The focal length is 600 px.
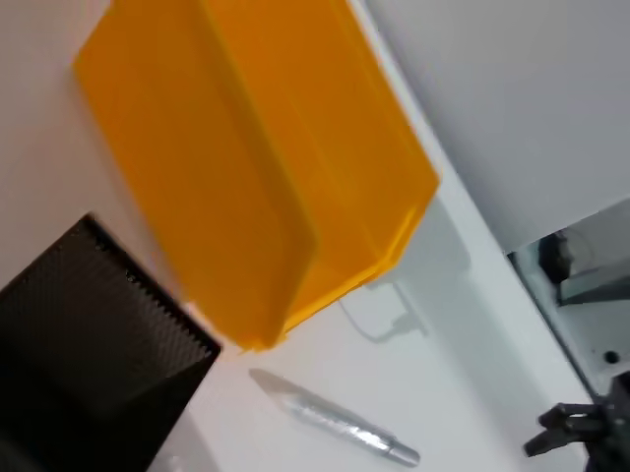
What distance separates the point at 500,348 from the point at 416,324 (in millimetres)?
127

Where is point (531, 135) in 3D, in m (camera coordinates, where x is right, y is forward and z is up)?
(0.250, 0.678, 0.116)

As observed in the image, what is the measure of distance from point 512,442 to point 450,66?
1.352ft

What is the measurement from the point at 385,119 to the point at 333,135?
0.040 meters

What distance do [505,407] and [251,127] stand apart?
39.4 cm

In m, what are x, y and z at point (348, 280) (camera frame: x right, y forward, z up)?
(0.026, 0.380, -0.027)

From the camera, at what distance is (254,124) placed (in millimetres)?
285

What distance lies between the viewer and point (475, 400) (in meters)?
0.524

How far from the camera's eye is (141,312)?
0.226 metres

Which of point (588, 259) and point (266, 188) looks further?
point (588, 259)

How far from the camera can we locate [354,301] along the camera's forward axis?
47.0 cm

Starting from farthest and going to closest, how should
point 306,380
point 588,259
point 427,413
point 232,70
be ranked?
1. point 588,259
2. point 427,413
3. point 306,380
4. point 232,70

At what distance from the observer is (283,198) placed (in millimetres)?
285

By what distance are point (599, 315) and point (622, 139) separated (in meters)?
1.418

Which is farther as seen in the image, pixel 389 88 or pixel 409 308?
pixel 409 308

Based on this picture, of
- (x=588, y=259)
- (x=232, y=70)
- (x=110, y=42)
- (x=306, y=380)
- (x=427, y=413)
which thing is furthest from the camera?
(x=588, y=259)

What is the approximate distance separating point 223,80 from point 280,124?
14.2 centimetres

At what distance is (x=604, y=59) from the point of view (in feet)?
2.007

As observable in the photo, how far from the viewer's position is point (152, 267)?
35.4cm

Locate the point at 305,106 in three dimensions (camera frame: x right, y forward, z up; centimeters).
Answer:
(-0.1, 41.4, 9.1)

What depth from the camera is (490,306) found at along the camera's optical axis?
2.009 feet

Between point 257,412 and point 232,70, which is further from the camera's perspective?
point 257,412

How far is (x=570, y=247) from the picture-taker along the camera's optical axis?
80.21 inches
